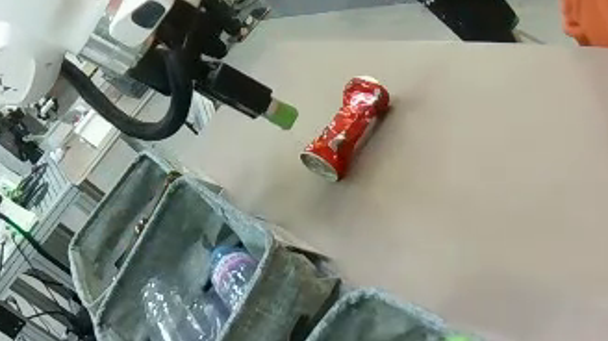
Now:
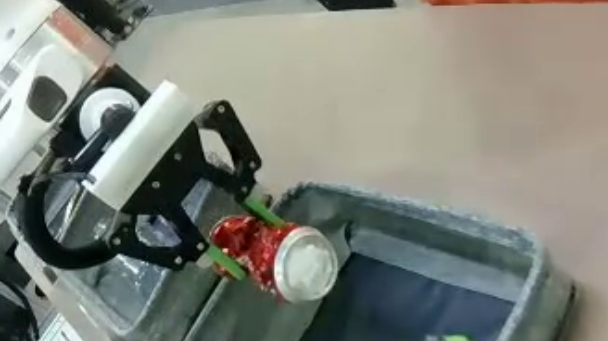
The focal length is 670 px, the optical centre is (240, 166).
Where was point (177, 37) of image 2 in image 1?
[268, 59]
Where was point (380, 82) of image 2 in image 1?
[485, 143]
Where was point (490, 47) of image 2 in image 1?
out of view
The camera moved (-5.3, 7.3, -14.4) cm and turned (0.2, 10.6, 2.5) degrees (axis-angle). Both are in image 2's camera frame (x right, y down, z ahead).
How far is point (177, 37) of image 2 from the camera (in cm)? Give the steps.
In image 1: (268, 59)
Lens distortion: small
With the camera's turn undone = (268, 59) rotated by (-0.2, -10.6, -2.5) degrees = (139, 62)
Disparity in x = 139 − 177 = -38 px
Pixels from centre = 139 − 240 = -101 px
Depth = (focal length × move right − pixels from centre × move ahead) / disparity = (670 × (-5.3) − (-101) × (-14.4)) / (-38) = (-3551 − 1454.4) / (-38) = -5005.4 / (-38) = 131.7 cm
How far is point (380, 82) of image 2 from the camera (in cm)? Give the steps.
In image 1: (485, 143)
Lens distortion: too large to triangulate
Depth ≈ 77.8 cm
